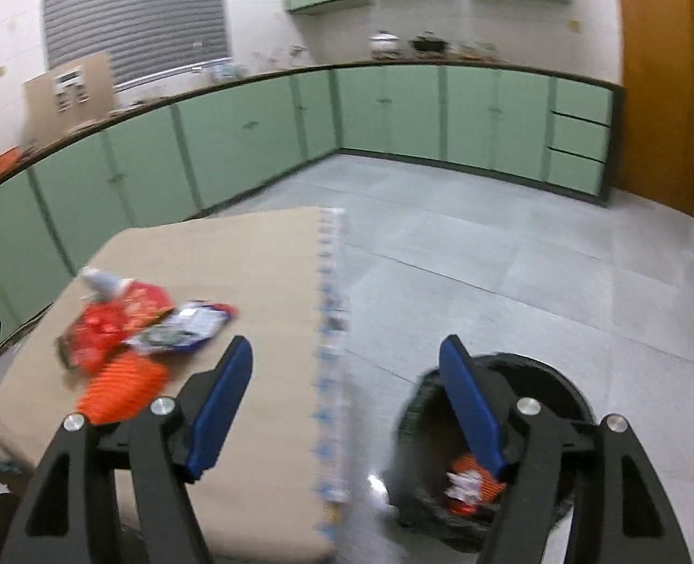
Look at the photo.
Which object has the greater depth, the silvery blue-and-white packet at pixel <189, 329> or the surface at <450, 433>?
surface at <450, 433>
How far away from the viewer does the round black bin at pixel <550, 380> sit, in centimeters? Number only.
50.4
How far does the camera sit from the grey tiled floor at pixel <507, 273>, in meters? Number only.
1.221
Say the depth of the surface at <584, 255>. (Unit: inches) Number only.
49.0
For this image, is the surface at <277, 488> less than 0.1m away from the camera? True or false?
false
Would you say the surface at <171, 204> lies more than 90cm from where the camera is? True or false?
true
